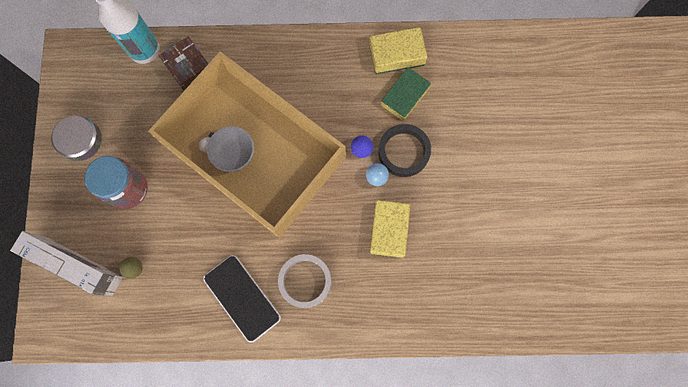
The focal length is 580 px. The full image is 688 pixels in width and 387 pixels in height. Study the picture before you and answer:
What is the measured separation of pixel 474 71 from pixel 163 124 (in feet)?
1.995

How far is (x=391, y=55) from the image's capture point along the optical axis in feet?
3.675

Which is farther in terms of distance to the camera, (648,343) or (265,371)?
(265,371)

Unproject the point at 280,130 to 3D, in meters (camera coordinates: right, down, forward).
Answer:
(-0.123, -0.123, 1.128)

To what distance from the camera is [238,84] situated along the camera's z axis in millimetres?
1149

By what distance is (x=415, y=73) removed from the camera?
1.125 m

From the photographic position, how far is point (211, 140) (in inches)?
43.03

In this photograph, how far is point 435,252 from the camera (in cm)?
107.8

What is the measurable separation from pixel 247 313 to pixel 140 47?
54.2 centimetres

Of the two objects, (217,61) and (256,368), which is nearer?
(217,61)

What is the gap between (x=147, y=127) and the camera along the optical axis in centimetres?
113.5

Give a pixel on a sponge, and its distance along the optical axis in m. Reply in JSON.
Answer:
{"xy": [405, 94], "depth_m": 1.116}

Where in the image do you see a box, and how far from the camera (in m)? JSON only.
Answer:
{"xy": [66, 264], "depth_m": 0.992}

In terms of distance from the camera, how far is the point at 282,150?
1.120 meters

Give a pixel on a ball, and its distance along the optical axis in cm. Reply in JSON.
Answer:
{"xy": [377, 174], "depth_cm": 106.7}

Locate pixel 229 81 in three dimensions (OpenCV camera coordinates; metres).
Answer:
(-0.226, -0.222, 1.150)

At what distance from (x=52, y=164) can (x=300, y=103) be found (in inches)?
19.43

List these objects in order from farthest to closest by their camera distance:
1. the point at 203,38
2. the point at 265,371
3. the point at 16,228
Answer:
1. the point at 265,371
2. the point at 16,228
3. the point at 203,38

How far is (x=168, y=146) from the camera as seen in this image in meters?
1.048

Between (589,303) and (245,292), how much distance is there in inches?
24.69

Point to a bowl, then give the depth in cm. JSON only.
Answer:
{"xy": [230, 149], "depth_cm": 111.3}
